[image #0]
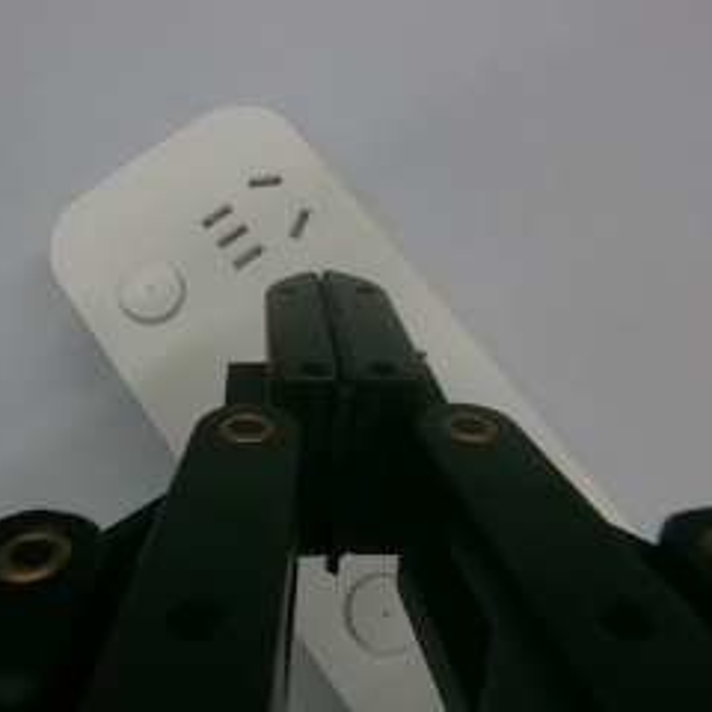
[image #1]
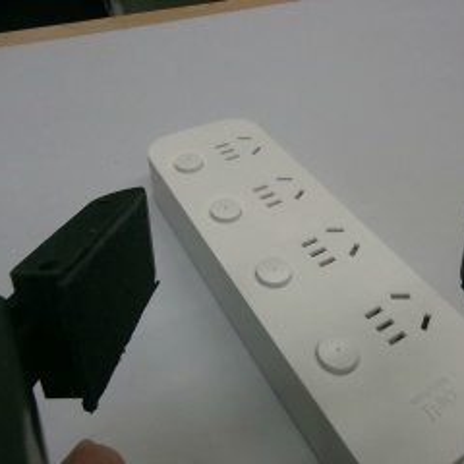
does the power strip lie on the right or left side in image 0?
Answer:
left
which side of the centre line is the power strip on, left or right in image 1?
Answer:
right
